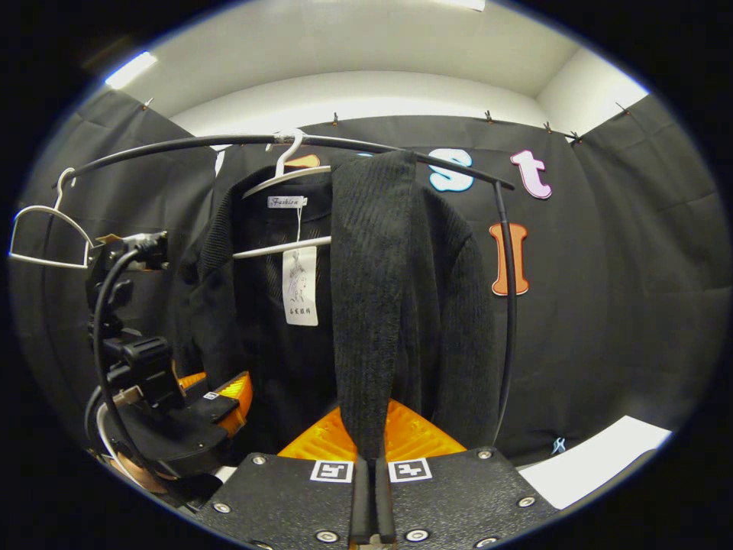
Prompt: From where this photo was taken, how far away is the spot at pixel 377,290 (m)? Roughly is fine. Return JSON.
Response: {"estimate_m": 0.11}

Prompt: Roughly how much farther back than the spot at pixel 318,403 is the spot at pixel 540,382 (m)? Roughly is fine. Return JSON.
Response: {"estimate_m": 0.50}

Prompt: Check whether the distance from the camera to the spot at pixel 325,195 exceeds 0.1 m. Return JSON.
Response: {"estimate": true}

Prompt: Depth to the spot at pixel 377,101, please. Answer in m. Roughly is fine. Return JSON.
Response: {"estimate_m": 1.03}

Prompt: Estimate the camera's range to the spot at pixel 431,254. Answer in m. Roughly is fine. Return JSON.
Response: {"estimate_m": 0.19}

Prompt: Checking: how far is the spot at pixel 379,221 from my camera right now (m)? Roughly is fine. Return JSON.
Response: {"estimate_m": 0.12}

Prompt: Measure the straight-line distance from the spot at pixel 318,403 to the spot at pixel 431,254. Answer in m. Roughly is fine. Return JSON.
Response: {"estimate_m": 0.24}

